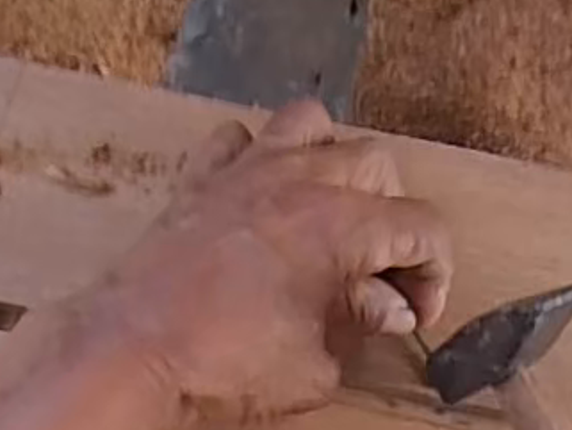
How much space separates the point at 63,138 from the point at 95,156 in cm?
1.6

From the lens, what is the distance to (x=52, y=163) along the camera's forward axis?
0.41 meters

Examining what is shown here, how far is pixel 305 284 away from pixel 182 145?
0.386ft

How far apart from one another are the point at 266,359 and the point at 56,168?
14.1 centimetres

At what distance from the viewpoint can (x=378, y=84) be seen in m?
0.59

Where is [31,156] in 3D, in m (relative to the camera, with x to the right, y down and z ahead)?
(-0.104, -0.024, 0.406)

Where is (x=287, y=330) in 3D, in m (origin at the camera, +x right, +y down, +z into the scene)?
(0.000, 0.035, 0.313)

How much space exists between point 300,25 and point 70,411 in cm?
25.8

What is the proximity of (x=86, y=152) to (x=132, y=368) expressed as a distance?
139 mm

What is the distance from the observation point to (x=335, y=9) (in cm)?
48.7

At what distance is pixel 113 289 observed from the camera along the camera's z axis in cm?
31.2

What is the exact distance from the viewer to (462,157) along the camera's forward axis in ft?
1.36

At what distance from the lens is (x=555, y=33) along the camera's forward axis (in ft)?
1.83

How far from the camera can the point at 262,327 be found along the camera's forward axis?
30.9 cm

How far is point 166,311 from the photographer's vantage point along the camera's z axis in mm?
305

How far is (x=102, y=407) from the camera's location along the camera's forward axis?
11.29 inches

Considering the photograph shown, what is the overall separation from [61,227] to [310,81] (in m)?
0.14

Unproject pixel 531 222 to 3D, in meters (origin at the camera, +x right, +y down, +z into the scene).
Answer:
(0.098, 0.003, 0.407)
